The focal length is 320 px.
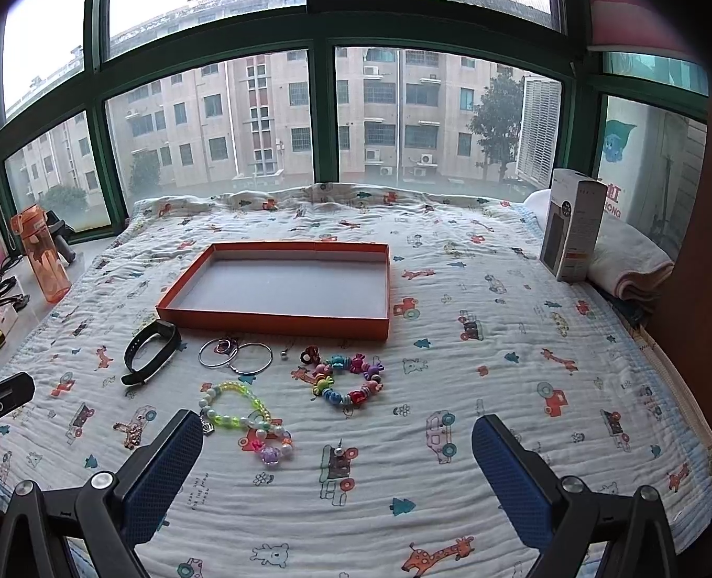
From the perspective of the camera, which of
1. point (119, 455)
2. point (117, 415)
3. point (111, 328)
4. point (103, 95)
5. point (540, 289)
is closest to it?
point (119, 455)

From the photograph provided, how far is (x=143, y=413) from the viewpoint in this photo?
0.853 feet

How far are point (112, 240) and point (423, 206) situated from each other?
2.738 feet

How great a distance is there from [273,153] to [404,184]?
1.048ft

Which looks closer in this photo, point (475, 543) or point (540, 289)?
point (475, 543)

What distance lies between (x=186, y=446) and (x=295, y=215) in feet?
2.066

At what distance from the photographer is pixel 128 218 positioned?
0.750 m

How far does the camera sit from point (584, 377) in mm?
297

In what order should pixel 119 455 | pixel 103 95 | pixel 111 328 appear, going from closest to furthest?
1. pixel 119 455
2. pixel 111 328
3. pixel 103 95

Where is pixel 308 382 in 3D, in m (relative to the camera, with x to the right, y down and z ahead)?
(-0.046, 0.093, 0.308)

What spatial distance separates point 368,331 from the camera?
0.355 meters

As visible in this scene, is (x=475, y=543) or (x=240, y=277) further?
(x=240, y=277)

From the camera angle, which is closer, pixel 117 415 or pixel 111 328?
pixel 117 415

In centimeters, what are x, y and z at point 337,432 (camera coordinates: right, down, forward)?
(-1.5, 12.4, 25.9)

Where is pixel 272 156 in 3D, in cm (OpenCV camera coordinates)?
(-19.3, -32.0, 70.5)

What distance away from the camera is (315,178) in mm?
730

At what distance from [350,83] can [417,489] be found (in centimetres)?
73.4

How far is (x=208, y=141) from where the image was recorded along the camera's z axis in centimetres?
67.3

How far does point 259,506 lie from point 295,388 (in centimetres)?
12.7

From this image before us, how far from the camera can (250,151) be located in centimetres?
69.5

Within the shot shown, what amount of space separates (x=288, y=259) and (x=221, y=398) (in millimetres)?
282

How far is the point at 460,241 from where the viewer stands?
577 mm

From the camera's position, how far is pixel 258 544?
0.167m
